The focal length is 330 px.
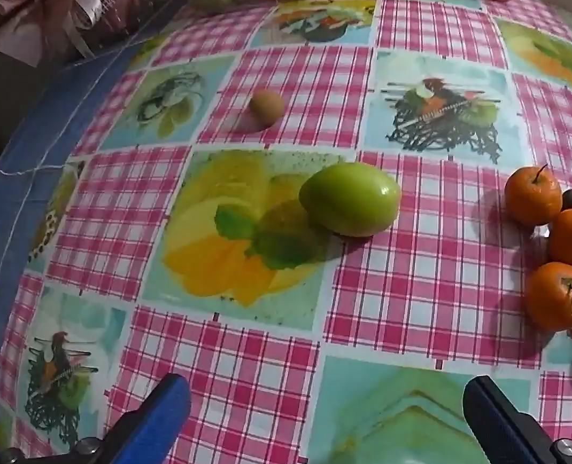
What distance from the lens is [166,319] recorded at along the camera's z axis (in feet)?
0.608

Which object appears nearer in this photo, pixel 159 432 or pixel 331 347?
pixel 159 432

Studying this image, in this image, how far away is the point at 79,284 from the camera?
21.6 cm

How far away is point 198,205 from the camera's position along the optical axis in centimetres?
21.7

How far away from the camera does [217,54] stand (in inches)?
11.74

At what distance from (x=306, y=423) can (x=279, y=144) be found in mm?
175

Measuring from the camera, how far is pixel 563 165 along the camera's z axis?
0.560 feet

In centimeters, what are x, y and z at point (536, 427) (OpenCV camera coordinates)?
(6.6, 5.0, 5.6)

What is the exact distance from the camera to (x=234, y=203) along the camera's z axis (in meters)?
0.210

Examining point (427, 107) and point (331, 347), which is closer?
point (331, 347)

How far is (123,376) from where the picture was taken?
174 mm

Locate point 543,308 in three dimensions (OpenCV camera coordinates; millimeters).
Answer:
(125, 33, 121)

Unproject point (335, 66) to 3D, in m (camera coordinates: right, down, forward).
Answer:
(0.038, -0.142, 0.251)

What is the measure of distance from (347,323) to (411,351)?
3.6 centimetres

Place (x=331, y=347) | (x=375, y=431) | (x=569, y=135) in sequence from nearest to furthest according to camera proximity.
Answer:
(x=375, y=431) → (x=331, y=347) → (x=569, y=135)

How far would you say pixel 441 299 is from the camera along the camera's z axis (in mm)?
155

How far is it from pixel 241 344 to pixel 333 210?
0.086m

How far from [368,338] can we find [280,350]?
0.149 ft

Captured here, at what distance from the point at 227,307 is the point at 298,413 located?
0.070 m

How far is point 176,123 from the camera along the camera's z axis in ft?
0.863

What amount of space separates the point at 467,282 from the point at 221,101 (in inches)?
9.09

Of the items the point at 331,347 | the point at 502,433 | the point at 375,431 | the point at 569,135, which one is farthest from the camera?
the point at 569,135
